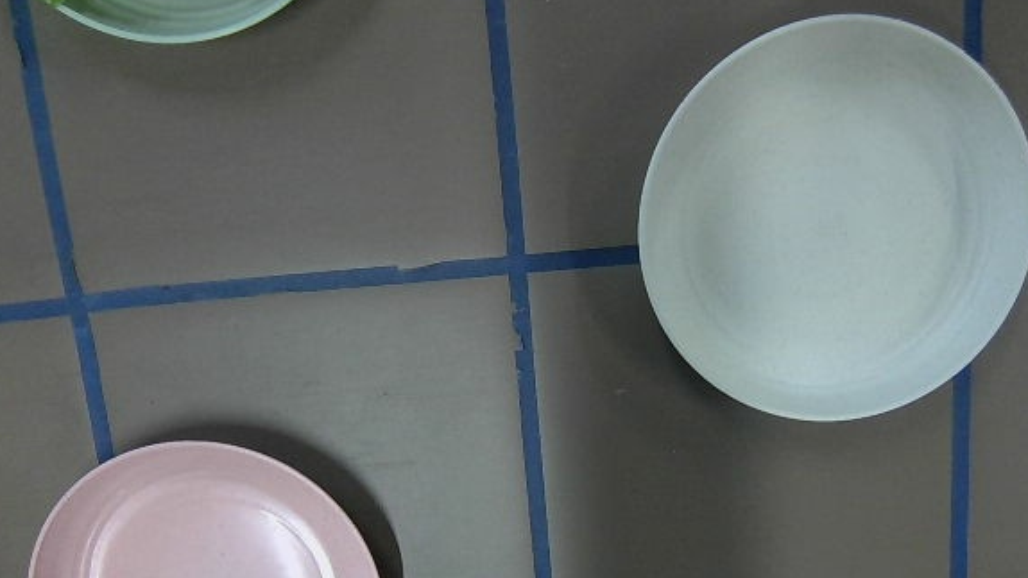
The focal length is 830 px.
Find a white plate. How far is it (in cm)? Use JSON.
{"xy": [840, 204], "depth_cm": 43.9}
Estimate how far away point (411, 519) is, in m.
0.482
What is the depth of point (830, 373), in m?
0.455
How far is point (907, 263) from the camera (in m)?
0.445
